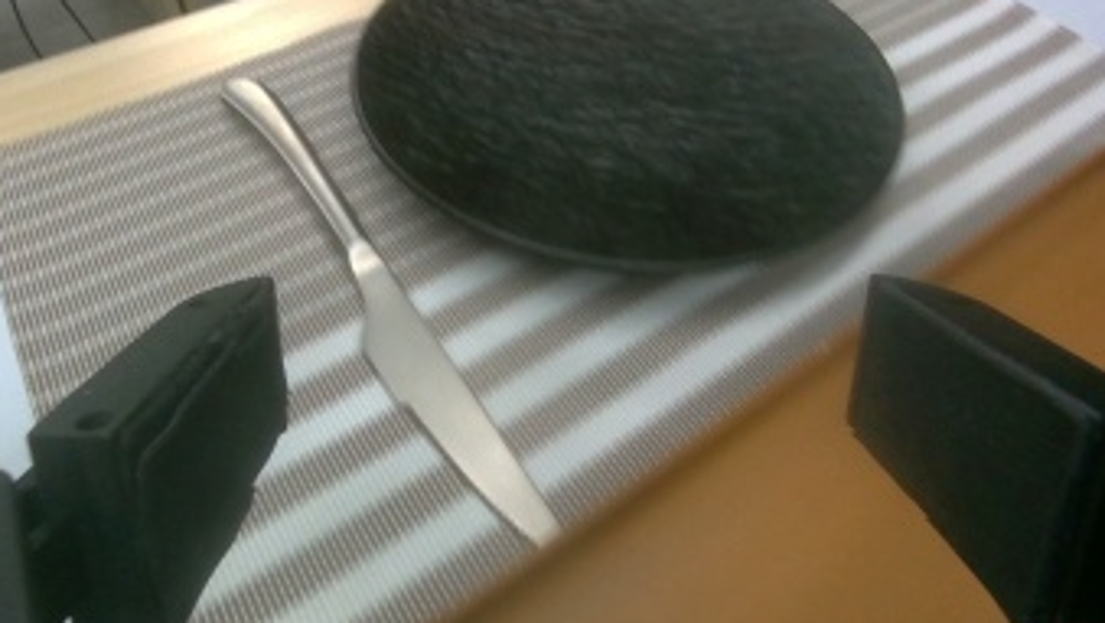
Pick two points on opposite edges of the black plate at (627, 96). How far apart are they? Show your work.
Real size: about 19.9 cm
Opposite edges: (360, 102), (898, 102)
Size in the image = 898 - 360 = 538 px
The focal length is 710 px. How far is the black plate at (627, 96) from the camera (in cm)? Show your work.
Distance from the camera = focal length * real size / size in the image = 710 * 19.9 / 538 = 26.3 cm
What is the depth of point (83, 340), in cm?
21.8
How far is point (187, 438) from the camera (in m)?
0.071
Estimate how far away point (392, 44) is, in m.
0.282
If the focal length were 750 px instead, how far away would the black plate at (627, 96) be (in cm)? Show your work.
Distance from the camera = focal length * real size / size in the image = 750 * 19.9 / 538 = 27.7 cm
